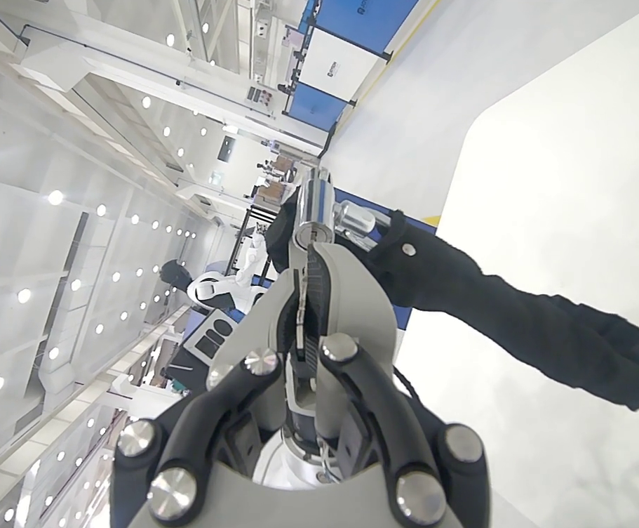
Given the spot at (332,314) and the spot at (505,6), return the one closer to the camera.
spot at (332,314)
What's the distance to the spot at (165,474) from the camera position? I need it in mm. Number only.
58
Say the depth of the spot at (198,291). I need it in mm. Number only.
2299
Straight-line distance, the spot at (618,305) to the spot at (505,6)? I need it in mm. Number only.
2400
